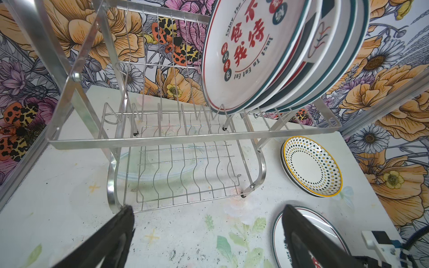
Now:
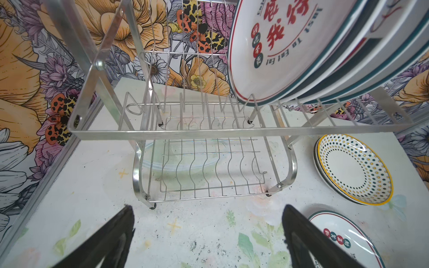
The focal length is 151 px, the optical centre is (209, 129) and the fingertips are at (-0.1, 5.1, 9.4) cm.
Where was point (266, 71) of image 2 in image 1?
[234, 84]
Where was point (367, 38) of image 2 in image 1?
[306, 62]
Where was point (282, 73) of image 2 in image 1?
[246, 86]
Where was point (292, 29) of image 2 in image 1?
[252, 51]
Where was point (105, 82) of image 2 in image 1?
[80, 93]
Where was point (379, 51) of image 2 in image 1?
[313, 73]
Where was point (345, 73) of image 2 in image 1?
[293, 88]
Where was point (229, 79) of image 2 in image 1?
[203, 90]
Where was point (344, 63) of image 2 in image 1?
[291, 80]
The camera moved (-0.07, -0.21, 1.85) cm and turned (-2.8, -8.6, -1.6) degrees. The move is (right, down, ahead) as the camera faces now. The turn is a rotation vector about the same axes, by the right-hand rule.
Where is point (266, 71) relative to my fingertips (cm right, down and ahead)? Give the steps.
Same point in image 1: (234, 84)
Lens distortion: small
With the camera's turn undone = (234, 84) rotated by (2.8, 8.6, 1.6) degrees = (260, 75)
Shift in x = 260 − 266 = -6 px, too small to triangulate
Depth by eye ≈ 18.3 cm
Right of the camera ≈ 6.9 cm
Down from the camera ≈ -6.6 cm
Offset = (right, down, depth) − fingertips = (6.9, -6.6, 18.3) − (-0.1, 5.1, 9.4) = (7.0, -11.7, 8.9) cm
Would closing now pinch that exact spot? no
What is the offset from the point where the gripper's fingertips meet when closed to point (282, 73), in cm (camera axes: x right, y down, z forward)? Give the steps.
Same point in image 1: (246, 86)
Lens distortion: small
With the camera's turn undone = (246, 86) rotated by (2.8, 8.6, 1.6) degrees = (273, 77)
Shift in x = 273 − 282 = -9 px, too small to triangulate
Depth by eye ≈ 15.2 cm
Right of the camera ≈ 7.4 cm
Down from the camera ≈ -5.3 cm
Offset = (right, down, depth) − fingertips = (7.4, -5.3, 15.2) − (-0.1, 5.1, 9.4) = (7.5, -10.4, 5.8) cm
Would closing now pinch that exact spot? no
